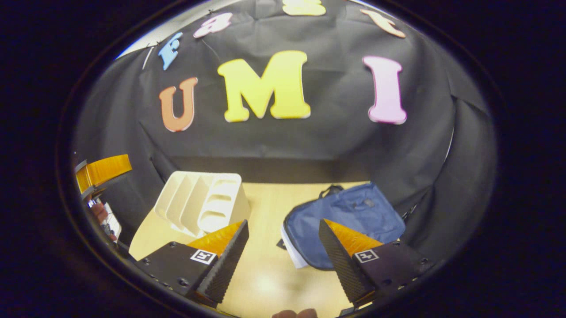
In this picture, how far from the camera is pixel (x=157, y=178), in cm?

77.3 cm

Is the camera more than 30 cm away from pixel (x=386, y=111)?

yes

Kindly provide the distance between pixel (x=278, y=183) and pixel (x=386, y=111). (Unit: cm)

63.4 cm

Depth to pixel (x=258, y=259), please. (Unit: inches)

15.6 in

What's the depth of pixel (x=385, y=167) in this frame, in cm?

56.1 cm

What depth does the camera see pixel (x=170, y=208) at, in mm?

385 mm

